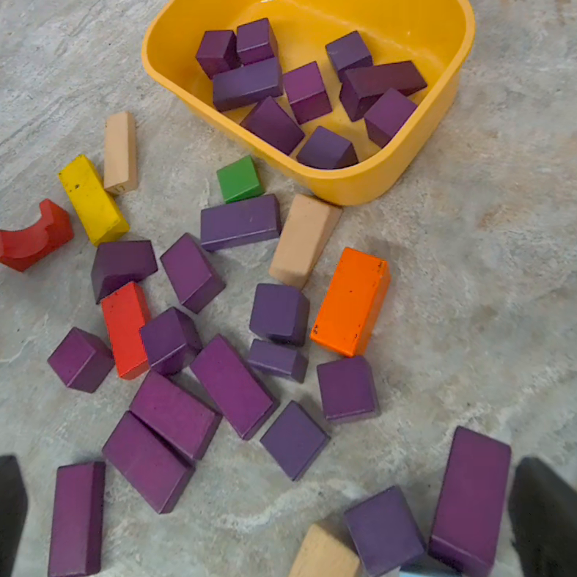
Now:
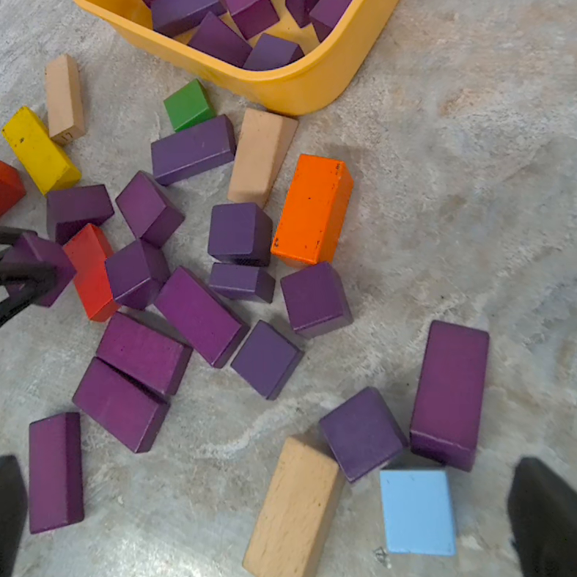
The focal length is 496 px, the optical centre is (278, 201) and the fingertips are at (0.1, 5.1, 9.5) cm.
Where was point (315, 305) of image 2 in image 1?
[349, 399]
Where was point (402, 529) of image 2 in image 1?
out of view
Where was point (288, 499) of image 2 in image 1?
out of view
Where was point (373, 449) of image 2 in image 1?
[395, 550]
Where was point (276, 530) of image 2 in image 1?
out of view
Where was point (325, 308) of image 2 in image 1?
[358, 402]
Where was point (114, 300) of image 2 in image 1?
[152, 358]
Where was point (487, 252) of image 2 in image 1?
[515, 367]
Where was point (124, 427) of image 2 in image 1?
[149, 485]
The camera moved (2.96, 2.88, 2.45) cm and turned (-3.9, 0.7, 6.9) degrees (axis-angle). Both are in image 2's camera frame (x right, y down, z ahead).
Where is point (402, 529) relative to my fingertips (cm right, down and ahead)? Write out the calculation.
Same point in image 1: out of view, so can't triangulate
Depth: about 23.6 cm
Right of the camera: about 6.0 cm
Down from the camera: about 14.6 cm
From the fingertips = (right, down, depth) - fingertips = (6.0, 14.6, 23.6) - (0.1, 5.1, 9.5) = (5.9, 9.5, 14.1) cm
Between the fingers? no
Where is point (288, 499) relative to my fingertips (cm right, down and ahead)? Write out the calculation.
Same point in image 1: out of view, so can't triangulate
Depth: about 25.6 cm
Right of the camera: about 0.6 cm
Down from the camera: about 14.4 cm
From the fingertips = (right, down, depth) - fingertips = (0.6, 14.4, 25.6) - (0.1, 5.1, 9.5) = (0.5, 9.3, 16.1) cm
Between the fingers? no
